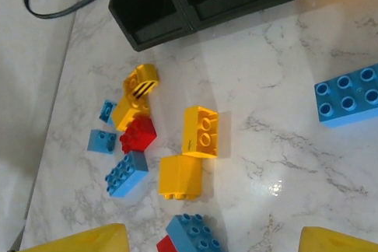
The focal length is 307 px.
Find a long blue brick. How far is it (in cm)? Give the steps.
Pixel: (367, 90)
Edges: (359, 69), (371, 117)
Size in pixels = √((371 − 359)² + (117 − 69)²) = 49 px
Physical size ≈ 3.4 cm
Distance = focal length × physical size / size in pixels = 307 × 3.4 / 49 = 21.3 cm
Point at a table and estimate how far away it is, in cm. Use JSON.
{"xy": [337, 191], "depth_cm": 22.5}
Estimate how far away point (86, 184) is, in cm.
49.1
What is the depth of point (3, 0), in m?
0.68
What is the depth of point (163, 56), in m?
0.42
